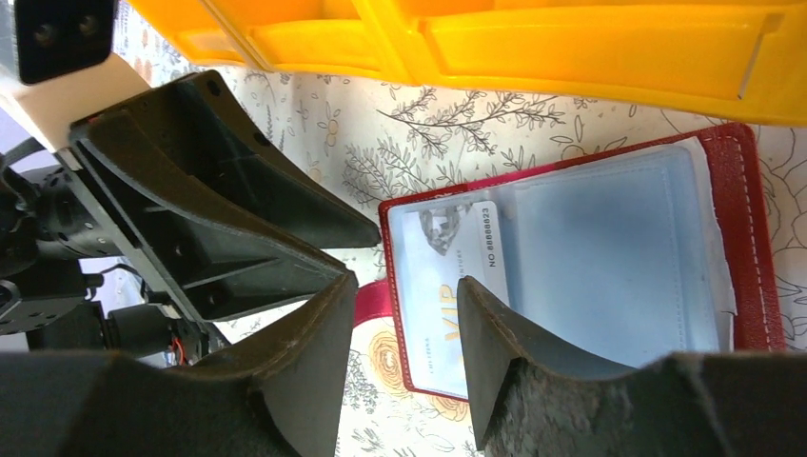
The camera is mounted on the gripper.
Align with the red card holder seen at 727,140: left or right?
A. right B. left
A
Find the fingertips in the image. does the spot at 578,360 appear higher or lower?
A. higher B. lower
B
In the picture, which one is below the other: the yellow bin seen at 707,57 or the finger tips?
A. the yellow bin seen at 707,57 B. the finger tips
B
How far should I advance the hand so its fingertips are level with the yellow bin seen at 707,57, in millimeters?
10 mm
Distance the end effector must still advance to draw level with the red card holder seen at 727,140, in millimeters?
15 mm
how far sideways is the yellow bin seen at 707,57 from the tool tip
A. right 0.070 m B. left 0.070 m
A
